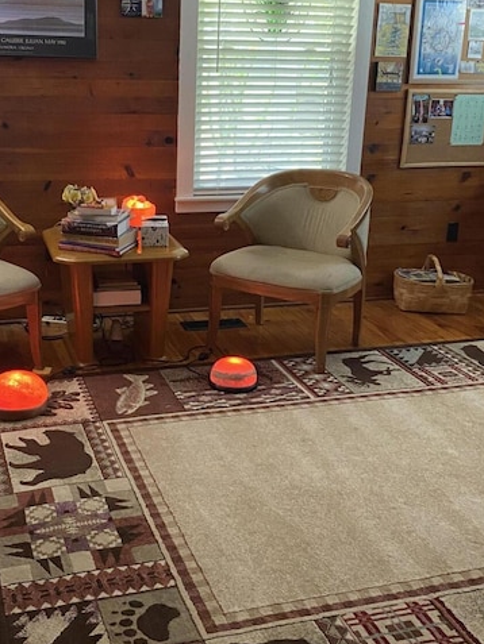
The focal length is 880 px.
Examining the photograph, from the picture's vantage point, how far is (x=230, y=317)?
474 cm

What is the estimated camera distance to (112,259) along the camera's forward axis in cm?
381

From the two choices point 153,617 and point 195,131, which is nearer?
point 153,617

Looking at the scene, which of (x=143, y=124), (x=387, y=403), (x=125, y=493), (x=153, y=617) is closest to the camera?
(x=153, y=617)

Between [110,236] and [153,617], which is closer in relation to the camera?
[153,617]

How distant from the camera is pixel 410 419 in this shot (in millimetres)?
3562

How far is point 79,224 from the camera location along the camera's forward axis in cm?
386

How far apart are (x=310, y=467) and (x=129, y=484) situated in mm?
641

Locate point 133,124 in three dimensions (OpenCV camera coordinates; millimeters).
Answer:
(-543, -984, 4366)

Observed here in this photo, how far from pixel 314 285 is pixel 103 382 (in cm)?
101

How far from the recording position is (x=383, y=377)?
3984 millimetres

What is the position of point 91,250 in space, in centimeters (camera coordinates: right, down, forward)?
(-66, -31, 382)

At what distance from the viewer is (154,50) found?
4.31 metres

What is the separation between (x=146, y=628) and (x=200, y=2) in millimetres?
3135

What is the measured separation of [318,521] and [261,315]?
6.56ft

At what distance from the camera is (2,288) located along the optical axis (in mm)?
3608

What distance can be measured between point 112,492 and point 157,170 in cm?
204

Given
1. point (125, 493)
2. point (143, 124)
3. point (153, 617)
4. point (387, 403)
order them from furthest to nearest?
point (143, 124)
point (387, 403)
point (125, 493)
point (153, 617)

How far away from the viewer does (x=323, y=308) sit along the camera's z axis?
153 inches

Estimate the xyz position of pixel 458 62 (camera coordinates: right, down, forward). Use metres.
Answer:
(1.19, -1.42, 4.87)

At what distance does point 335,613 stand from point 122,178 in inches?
106

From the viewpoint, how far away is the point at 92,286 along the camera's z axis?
12.8ft
